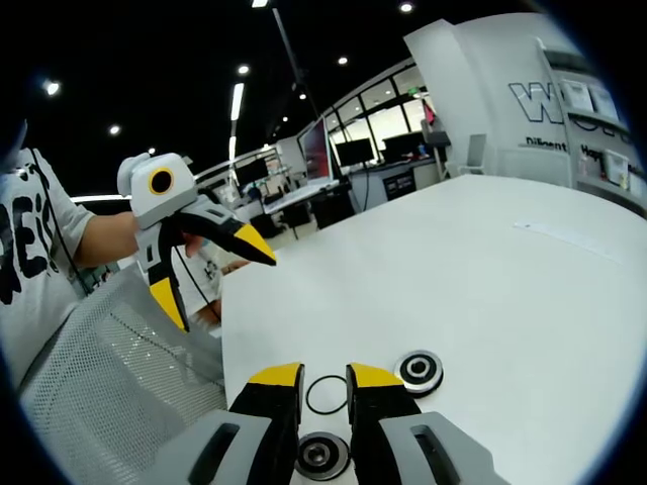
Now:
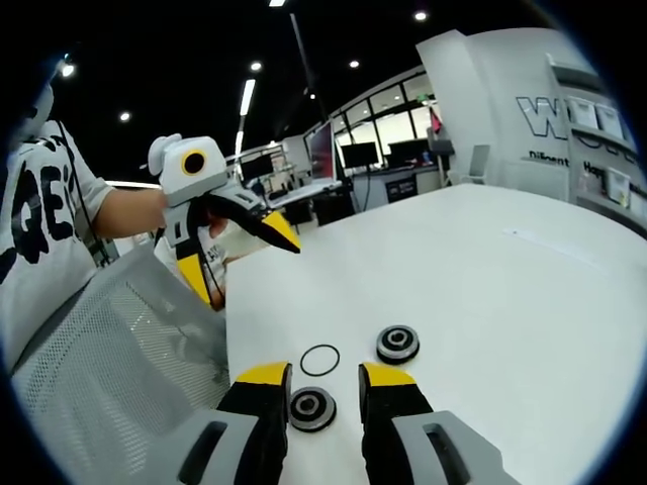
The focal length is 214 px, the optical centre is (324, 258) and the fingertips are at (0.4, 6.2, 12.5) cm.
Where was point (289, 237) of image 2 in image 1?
[265, 250]
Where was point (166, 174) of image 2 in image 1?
[134, 196]
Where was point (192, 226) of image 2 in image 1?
[164, 248]
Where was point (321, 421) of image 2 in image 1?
[333, 472]
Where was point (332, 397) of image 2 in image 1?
[345, 444]
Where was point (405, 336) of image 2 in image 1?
[427, 365]
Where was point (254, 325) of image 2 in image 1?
[247, 348]
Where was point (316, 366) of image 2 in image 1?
[324, 402]
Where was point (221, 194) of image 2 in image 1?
[192, 211]
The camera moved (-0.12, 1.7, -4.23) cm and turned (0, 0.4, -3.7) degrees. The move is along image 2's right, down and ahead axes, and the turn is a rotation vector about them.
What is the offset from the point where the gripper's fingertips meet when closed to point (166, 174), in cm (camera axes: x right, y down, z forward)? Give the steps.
Match in image 1: (134, 196)
Lens distortion: too large to triangulate
Estimated depth ~ 15.8 cm
Right of the camera ~ -15.9 cm
Down from the camera ~ -8.5 cm
Offset = (right, down, depth) - fingertips = (-15.9, -8.5, 15.8) - (0.4, 6.2, 12.5) = (-16.3, -14.7, 3.3) cm
Between the fingers? no
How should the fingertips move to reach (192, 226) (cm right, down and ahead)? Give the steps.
Match in image 1: (164, 248)
Lens distortion: too large to triangulate
Estimated depth ~ 18.6 cm
Right of the camera ~ -13.5 cm
Down from the camera ~ -3.2 cm
Offset = (right, down, depth) - fingertips = (-13.5, -3.2, 18.6) - (0.4, 6.2, 12.5) = (-13.9, -9.4, 6.1) cm
Between the fingers? no
